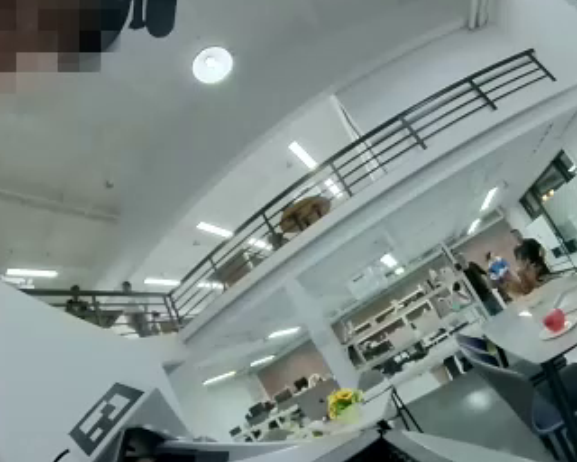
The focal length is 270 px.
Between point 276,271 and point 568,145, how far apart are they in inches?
214.63

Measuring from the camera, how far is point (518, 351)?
655 mm

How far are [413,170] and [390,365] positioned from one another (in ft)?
14.65

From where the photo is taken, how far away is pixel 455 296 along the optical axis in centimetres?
315.8

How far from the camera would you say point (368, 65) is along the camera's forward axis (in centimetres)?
437.0

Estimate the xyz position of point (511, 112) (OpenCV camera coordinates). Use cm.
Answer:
(279.0, -181.5, 287.9)

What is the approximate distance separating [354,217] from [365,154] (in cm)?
116.5

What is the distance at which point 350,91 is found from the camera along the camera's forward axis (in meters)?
4.58

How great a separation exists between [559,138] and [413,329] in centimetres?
445.8

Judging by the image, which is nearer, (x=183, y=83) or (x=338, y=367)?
(x=338, y=367)

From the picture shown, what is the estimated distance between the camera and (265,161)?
645.8 cm

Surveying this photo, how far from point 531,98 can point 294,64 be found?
345.3cm

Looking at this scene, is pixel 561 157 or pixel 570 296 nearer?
pixel 570 296

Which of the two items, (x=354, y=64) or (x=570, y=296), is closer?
(x=570, y=296)

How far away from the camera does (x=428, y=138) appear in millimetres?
3555

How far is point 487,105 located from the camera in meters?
3.28

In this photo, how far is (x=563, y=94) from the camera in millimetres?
2602

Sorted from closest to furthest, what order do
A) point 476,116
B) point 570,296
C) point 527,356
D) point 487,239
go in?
1. point 527,356
2. point 570,296
3. point 476,116
4. point 487,239

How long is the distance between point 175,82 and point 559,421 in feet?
16.75

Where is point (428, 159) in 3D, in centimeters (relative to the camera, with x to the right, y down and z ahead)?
(172.6, -100.4, 326.5)

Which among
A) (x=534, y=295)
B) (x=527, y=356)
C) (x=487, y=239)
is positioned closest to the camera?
(x=527, y=356)

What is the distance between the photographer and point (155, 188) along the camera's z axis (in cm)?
516.3

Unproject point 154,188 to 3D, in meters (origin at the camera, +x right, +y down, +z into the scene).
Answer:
(-2.419, -0.809, 5.143)
